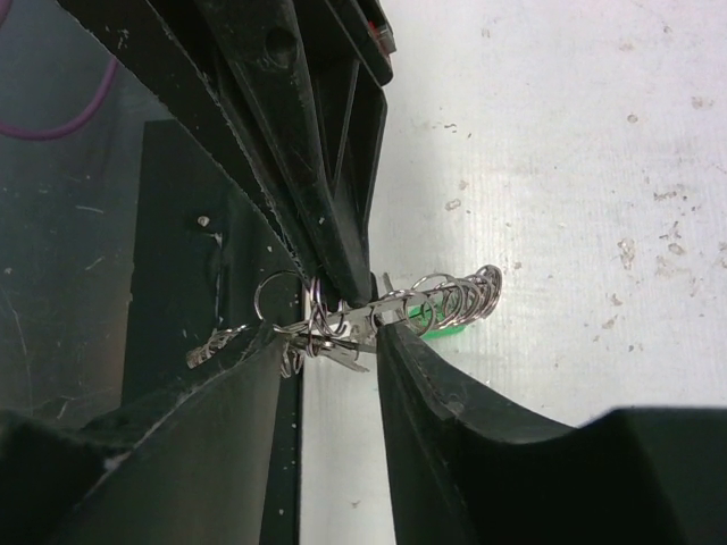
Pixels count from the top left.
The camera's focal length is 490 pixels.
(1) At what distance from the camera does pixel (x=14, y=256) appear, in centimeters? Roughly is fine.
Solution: I'd estimate 39 cm.
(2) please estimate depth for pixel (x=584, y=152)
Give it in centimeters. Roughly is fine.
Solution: 37 cm.
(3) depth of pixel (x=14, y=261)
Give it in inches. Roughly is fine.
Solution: 15 in or so.
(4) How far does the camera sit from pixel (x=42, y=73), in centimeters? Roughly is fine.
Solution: I'd say 42 cm.
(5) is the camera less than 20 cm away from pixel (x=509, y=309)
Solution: Nope.
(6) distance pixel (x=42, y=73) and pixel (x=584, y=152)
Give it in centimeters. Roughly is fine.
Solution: That's roughly 46 cm.
